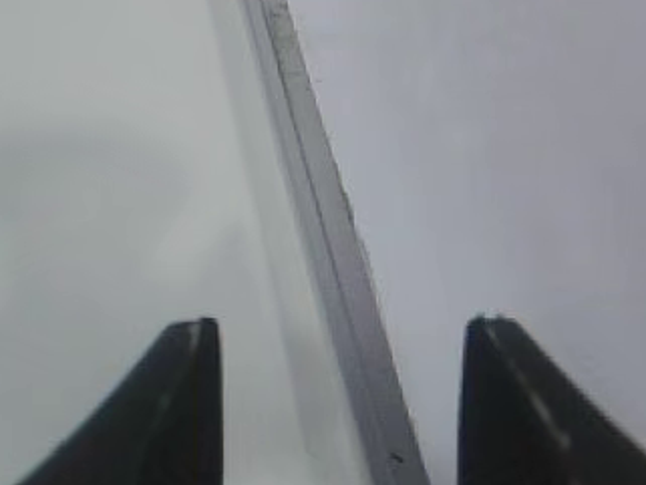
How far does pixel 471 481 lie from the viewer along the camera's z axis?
11.4cm

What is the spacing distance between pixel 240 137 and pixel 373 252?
0.255ft

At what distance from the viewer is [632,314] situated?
0.34m

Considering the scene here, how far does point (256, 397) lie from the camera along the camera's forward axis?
1.133 ft

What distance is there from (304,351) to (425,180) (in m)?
0.08

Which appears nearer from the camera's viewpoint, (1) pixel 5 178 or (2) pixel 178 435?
(2) pixel 178 435

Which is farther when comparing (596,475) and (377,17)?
(377,17)

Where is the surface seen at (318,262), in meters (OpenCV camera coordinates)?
(-0.001, 0.007, 0.368)

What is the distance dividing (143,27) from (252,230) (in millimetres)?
122

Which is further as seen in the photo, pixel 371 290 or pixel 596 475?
pixel 371 290

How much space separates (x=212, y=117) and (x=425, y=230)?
0.341 ft

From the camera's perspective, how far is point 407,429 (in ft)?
1.08

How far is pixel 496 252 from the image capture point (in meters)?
0.36

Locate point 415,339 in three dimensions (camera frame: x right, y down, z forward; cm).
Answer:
(3.2, 3.3, 34.8)

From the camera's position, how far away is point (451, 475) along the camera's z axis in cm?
32.2

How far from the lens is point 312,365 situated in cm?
34.9

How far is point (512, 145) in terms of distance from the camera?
1.261 ft

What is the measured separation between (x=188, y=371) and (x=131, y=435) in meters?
0.01

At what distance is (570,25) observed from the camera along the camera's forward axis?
412mm

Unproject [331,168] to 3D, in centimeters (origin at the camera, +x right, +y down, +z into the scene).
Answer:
(0.3, -2.9, 38.8)

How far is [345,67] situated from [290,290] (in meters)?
0.10
